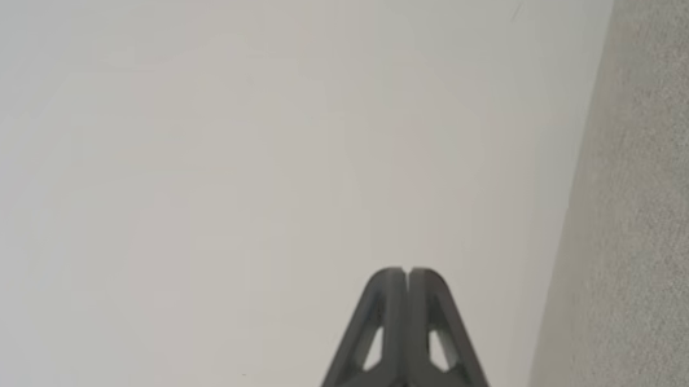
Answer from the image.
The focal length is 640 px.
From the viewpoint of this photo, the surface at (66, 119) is 56.3 cm away.
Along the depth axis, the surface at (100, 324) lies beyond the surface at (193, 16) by 12.4 cm.
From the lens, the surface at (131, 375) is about 67.8 cm away.
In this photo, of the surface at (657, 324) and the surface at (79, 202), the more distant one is the surface at (79, 202).
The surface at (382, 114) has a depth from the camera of 56.0 cm.
